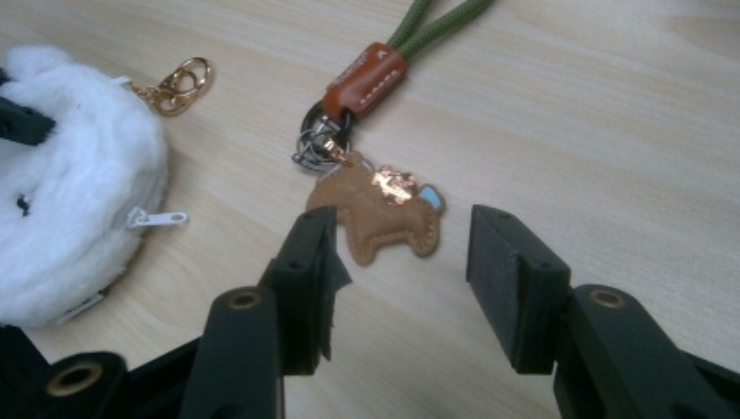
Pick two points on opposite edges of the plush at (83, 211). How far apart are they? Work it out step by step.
Actual size ≈ 12.3 cm
Edges: (83, 65), (83, 302)
Apparent size = 302 - 65 = 237 px
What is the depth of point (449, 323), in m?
0.136
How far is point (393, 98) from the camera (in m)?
0.169
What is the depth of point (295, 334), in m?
0.074
